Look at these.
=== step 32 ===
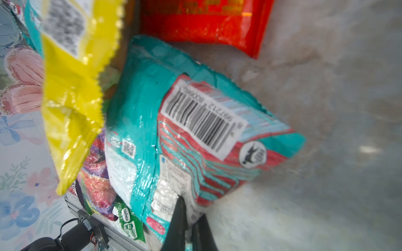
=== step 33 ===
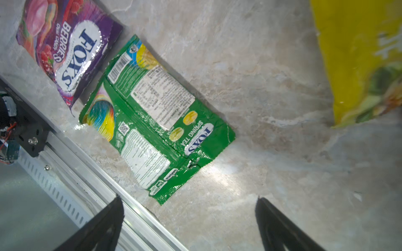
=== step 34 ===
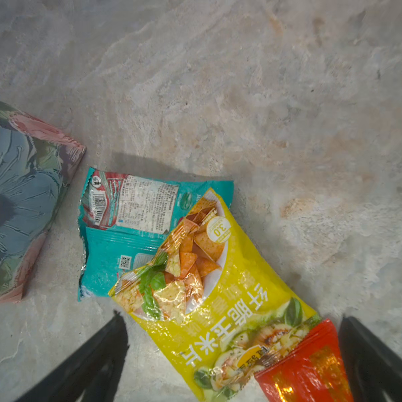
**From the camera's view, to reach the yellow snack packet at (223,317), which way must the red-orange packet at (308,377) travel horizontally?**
left

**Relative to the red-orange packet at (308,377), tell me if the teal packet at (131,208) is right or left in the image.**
left

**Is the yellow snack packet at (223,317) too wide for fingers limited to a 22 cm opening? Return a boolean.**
false

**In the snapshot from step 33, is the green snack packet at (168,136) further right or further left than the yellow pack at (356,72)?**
left

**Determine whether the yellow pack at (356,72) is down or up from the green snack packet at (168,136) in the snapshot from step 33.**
up

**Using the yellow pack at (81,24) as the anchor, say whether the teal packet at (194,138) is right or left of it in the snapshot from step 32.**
right

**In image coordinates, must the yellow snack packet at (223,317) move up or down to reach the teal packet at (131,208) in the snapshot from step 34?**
up

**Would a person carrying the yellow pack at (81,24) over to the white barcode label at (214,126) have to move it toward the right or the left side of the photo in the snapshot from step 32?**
right

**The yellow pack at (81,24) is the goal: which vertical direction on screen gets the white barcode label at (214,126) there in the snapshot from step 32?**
up

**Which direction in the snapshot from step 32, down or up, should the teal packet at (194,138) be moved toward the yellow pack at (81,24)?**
up

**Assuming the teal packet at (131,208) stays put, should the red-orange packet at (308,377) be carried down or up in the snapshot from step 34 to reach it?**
up

